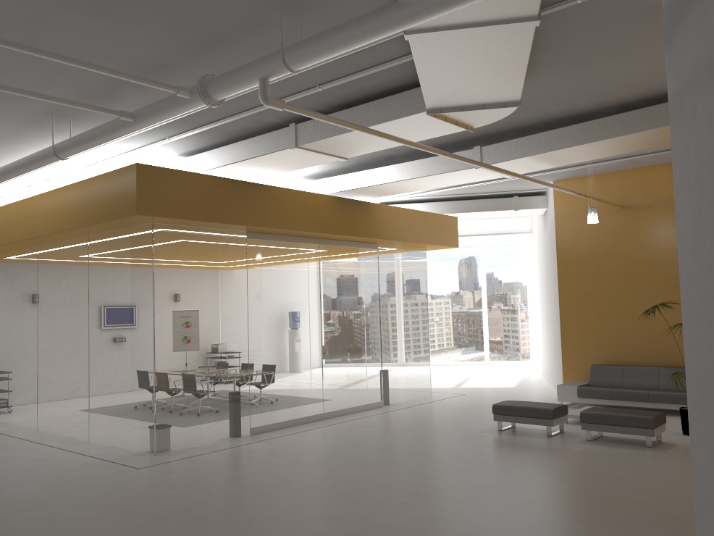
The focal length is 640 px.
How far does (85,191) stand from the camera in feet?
30.8

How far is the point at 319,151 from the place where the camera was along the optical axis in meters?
8.72

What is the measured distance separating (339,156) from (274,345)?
140 inches

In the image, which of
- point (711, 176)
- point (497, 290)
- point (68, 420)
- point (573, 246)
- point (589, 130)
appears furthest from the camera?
point (497, 290)

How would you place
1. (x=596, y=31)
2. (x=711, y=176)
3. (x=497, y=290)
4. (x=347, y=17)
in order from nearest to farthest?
(x=711, y=176)
(x=347, y=17)
(x=596, y=31)
(x=497, y=290)

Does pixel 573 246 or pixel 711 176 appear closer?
pixel 711 176

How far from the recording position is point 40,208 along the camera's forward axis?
10368 millimetres

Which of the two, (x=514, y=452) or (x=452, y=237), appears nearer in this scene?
(x=514, y=452)

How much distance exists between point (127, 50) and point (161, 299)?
4012 mm

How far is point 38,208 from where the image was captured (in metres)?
10.4

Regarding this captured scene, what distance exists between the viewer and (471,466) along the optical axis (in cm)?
787

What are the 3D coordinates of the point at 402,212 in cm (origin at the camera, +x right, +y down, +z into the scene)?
(93, -112, 1297)

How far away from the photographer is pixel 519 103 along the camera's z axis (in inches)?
271

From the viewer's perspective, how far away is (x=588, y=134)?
8.49 meters

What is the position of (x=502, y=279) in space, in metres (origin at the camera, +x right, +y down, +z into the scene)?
(4.83, 0.40, 21.35)

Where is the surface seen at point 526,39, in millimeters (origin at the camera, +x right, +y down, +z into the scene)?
(1385, -1863, 5239)

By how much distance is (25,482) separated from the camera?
7.72m

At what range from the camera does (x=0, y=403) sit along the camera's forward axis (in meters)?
12.5

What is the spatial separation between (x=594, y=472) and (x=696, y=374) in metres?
2.84

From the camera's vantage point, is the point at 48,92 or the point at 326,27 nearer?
the point at 326,27

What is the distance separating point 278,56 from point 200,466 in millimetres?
5407

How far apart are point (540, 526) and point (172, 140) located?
6.94m

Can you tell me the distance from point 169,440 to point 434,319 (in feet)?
44.7
